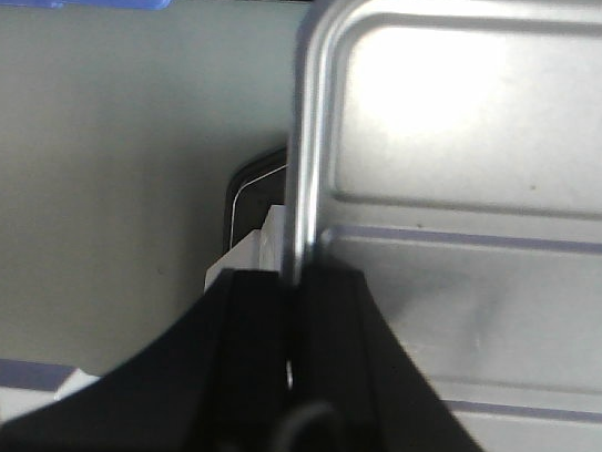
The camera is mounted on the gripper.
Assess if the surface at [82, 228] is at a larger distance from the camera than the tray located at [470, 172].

yes

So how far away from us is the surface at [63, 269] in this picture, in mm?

1028 mm

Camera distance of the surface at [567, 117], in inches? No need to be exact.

5 in

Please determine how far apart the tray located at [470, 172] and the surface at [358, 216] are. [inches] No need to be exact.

1 in

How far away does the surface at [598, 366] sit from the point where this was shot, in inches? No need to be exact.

5 in

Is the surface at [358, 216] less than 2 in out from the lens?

no

